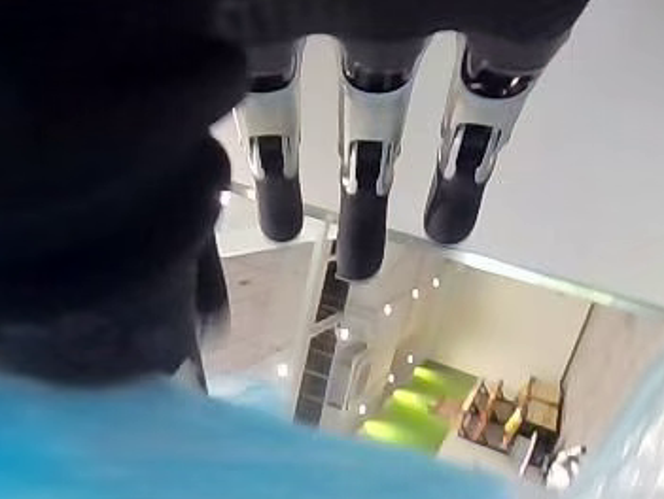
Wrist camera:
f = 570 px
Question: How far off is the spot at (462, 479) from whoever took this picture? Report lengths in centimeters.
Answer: about 12.7 cm

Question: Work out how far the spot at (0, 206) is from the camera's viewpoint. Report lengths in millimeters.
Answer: about 50 mm

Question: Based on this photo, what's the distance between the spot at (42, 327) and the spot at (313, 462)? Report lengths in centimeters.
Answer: about 4.4 cm

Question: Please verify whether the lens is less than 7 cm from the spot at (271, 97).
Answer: no

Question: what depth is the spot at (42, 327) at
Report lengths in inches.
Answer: about 2.5 in

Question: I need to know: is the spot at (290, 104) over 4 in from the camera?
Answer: yes

